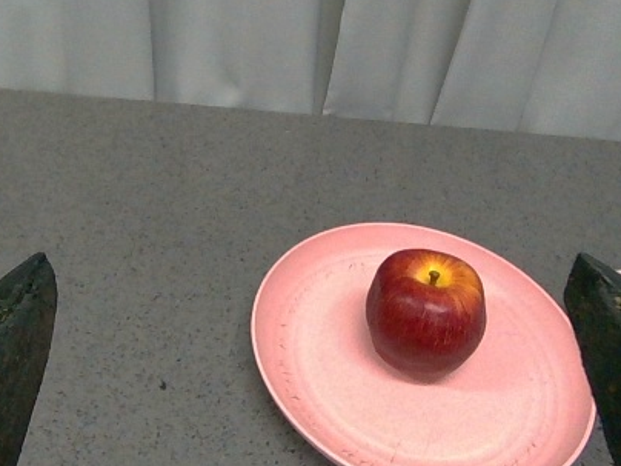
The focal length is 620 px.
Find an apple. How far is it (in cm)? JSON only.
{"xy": [425, 302], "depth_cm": 37.8}
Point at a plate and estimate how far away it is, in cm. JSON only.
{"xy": [486, 436], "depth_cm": 38.2}
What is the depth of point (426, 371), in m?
0.39
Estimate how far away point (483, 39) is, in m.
0.65
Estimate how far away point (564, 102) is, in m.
0.70
